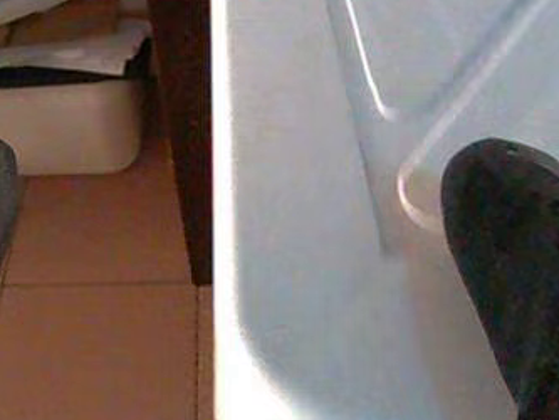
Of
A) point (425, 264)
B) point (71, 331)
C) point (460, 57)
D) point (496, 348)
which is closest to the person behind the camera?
point (496, 348)

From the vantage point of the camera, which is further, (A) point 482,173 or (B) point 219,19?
(B) point 219,19

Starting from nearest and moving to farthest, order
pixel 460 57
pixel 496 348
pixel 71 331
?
1. pixel 496 348
2. pixel 460 57
3. pixel 71 331

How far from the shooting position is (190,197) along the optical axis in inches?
30.23

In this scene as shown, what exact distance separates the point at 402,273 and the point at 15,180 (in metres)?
0.060

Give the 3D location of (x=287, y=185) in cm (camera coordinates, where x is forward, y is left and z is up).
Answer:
(11.9, -0.1, 0.4)

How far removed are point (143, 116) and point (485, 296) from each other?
0.871m

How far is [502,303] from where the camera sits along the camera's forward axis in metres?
0.086

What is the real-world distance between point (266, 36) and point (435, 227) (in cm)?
5.8

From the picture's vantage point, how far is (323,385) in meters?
0.096

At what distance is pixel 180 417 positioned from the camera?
78.9 cm

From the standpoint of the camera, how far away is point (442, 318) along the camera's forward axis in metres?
0.103

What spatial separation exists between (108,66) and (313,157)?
2.377 ft

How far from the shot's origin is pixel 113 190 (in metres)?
0.921

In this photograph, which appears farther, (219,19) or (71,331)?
(71,331)

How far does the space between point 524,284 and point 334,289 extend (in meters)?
0.031

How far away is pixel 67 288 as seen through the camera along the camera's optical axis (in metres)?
0.855

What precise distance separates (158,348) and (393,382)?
0.760 meters

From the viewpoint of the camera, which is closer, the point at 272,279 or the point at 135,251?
the point at 272,279

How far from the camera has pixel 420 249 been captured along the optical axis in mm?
111

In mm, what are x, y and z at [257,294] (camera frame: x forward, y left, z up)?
(104, 3, -13)

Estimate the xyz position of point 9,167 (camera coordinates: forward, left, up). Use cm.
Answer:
(9.4, 3.9, 0.6)

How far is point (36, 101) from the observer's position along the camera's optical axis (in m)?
0.811
